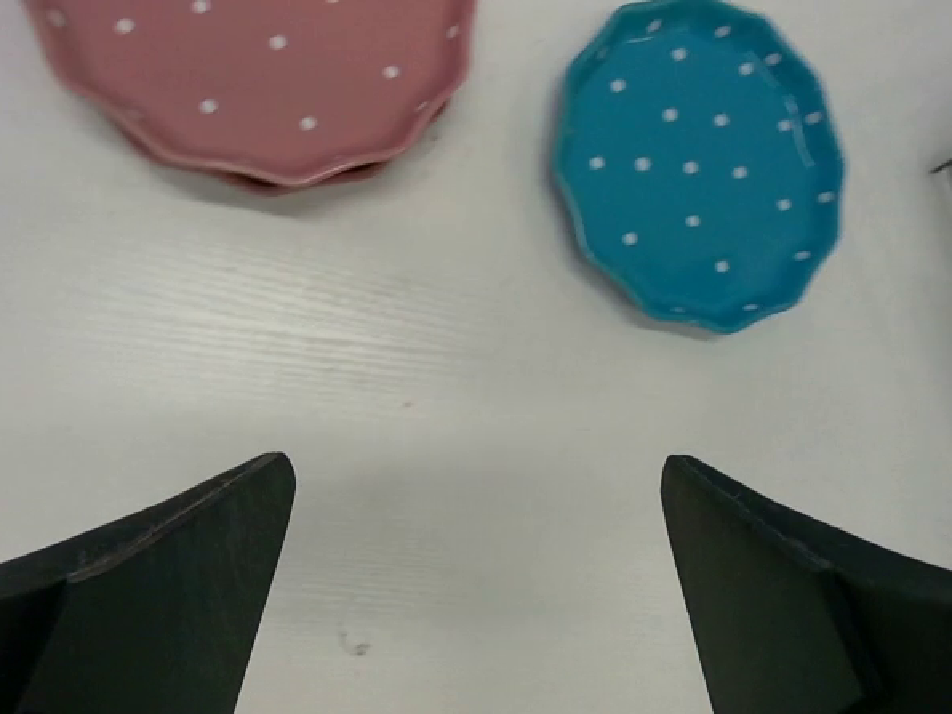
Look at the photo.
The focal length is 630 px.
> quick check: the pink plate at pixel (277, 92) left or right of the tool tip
My answer: left.
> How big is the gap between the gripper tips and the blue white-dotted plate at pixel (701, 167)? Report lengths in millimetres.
It's 298 millimetres.
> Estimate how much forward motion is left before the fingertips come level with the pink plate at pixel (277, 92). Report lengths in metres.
0.204 metres.
